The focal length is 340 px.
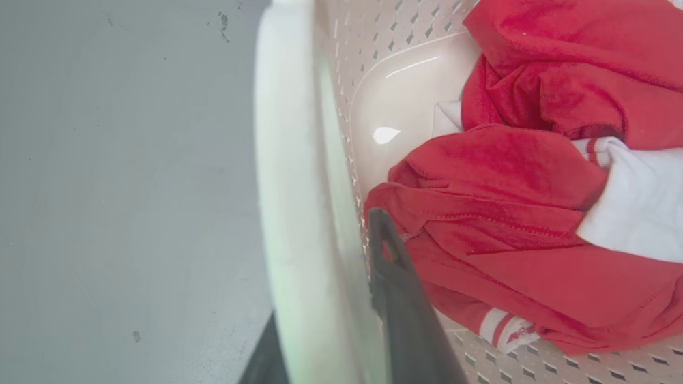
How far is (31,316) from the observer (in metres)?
0.433

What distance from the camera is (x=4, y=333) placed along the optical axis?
0.429 meters

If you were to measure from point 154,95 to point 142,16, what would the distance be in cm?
11.1

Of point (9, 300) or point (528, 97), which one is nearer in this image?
point (528, 97)

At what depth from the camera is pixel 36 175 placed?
1.478 feet

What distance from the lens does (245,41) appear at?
44.7cm

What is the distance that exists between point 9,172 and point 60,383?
28.6 cm

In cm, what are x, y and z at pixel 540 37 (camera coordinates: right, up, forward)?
(12.9, 10.1, 20.9)

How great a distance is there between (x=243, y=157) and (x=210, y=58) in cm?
14.0

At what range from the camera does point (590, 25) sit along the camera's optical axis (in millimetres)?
200

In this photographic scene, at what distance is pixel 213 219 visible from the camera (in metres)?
0.427

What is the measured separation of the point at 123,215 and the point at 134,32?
0.245m

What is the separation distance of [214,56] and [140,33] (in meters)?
0.107

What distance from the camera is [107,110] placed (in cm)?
45.2

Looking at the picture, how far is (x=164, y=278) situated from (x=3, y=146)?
292 millimetres

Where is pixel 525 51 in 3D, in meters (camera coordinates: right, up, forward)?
(0.120, 0.093, 0.211)

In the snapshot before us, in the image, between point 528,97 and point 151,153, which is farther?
point 151,153

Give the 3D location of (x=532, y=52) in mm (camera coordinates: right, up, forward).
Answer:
(125, 92, 210)

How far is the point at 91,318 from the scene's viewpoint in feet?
1.416

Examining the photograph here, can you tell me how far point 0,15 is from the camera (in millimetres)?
470
